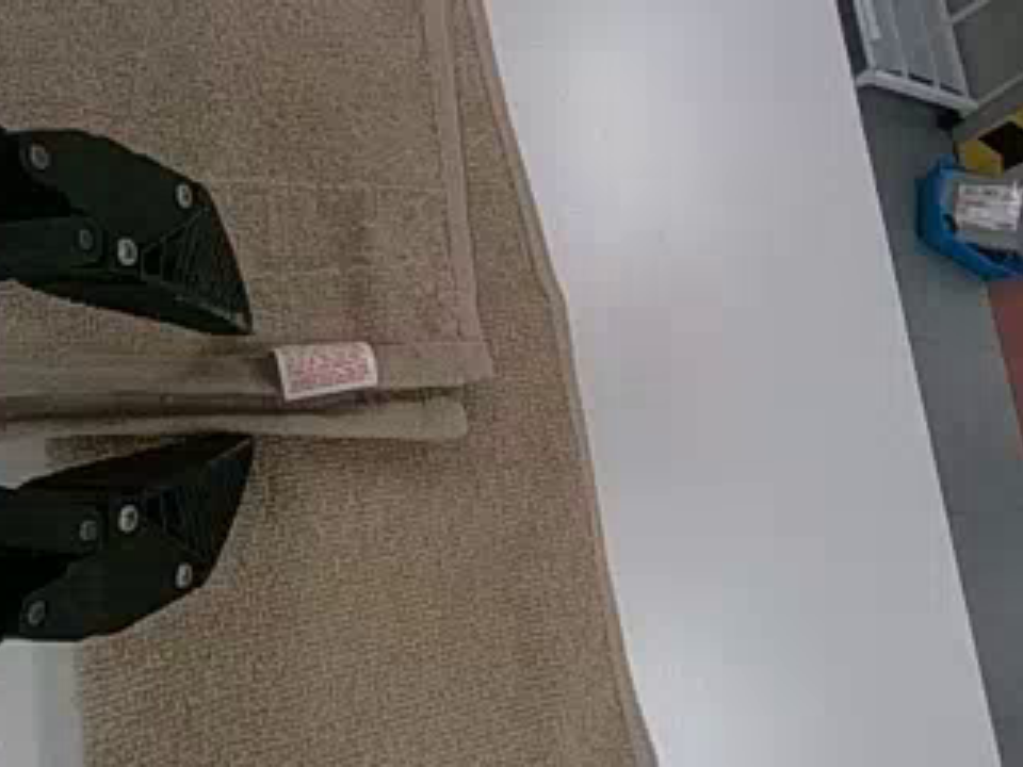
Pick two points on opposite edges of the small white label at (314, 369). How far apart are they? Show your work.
Actual size ≈ 3.0 cm
Edges: (280, 375), (374, 359)
Size in the image = √((374 − 280)² + (375 − 359)²) = 95 px
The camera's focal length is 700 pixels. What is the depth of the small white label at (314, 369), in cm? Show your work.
Depth = focal length × actual size ÷ size in the image = 700 × 3.0 ÷ 95 = 22.1 cm
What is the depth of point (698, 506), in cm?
27.6
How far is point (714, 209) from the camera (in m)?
0.32
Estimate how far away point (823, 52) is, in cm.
38.2
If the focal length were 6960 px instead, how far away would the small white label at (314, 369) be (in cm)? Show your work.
Depth = focal length × actual size ÷ size in the image = 6960 × 3.0 ÷ 95 = 219.8 cm
